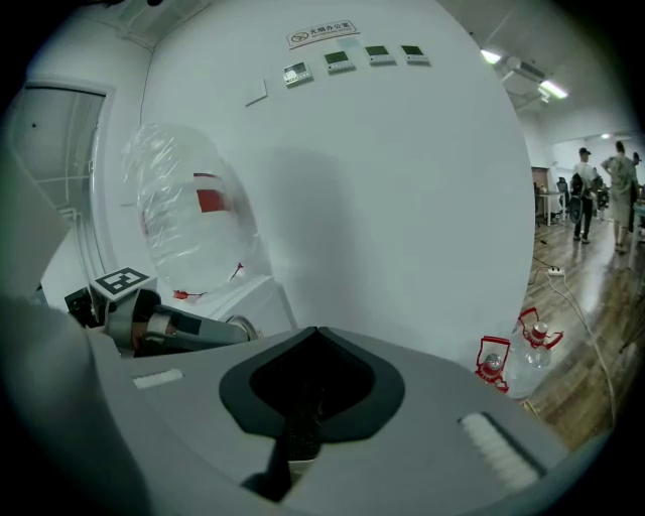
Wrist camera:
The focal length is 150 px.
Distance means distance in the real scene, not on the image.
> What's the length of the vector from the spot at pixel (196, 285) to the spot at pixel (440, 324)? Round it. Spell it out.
Twenty-nine inches.
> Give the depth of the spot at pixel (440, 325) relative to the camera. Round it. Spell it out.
Seventeen inches.
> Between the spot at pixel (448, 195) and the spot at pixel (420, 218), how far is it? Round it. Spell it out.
Four inches.
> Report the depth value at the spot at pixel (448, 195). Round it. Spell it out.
Twelve inches.
